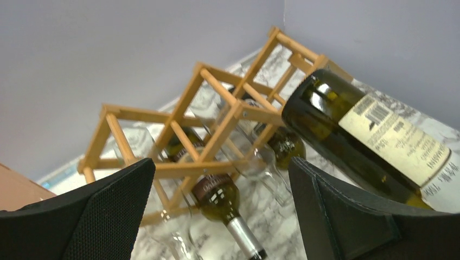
<question>Sorting the image centre and the bottle @ (403, 166) by x ascending, which comes first, the centre or the object?
(a) the object
(b) the centre</question>
<answer>(b)</answer>
<question>To tow the bottle @ (403, 166) toward the nearer side edge of the picture, do you pull it left?
(a) no
(b) yes</question>
<answer>(a)</answer>
